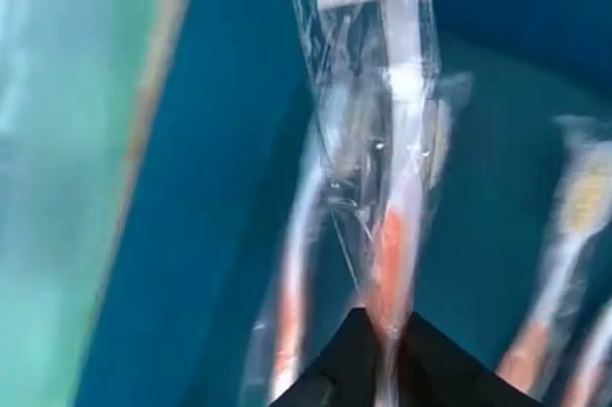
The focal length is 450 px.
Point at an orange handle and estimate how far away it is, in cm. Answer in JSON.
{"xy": [519, 368], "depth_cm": 16.5}
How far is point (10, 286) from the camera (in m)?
0.191
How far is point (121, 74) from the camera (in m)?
0.164
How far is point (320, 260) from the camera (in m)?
0.170
